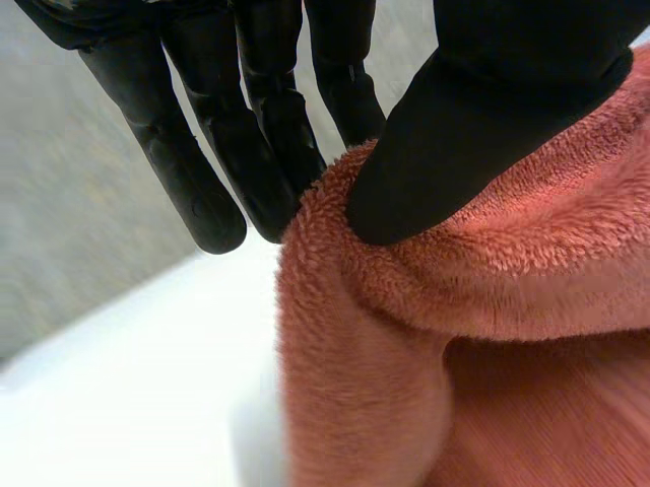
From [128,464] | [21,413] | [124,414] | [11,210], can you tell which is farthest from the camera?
[11,210]

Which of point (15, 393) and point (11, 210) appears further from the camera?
point (11, 210)

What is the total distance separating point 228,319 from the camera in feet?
1.199

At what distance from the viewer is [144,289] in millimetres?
535

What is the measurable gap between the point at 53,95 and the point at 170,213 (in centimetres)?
21.3

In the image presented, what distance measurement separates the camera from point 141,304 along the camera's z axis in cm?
48.6

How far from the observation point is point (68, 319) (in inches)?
22.25

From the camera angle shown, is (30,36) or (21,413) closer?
(21,413)

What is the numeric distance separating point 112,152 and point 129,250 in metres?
0.145

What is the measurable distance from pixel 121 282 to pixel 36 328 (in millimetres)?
132

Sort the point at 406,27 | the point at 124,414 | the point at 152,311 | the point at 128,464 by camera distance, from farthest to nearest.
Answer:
the point at 406,27, the point at 152,311, the point at 124,414, the point at 128,464

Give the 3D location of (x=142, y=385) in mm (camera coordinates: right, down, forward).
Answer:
(-150, 113, 324)

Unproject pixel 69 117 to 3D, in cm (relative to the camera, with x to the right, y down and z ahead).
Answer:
(-34.8, -17.7, 53.7)

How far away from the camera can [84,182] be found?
0.561 meters

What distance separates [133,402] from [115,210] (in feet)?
1.201

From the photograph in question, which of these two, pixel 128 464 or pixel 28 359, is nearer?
pixel 128 464

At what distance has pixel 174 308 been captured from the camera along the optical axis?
431 millimetres

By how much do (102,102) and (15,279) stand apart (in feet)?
0.910

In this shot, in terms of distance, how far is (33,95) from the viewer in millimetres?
516

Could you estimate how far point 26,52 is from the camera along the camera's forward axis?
1.652ft

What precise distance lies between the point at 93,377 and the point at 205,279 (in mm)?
152

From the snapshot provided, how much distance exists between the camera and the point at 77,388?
0.366m

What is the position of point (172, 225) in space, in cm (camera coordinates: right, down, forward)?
(-24.0, -3.3, 62.1)
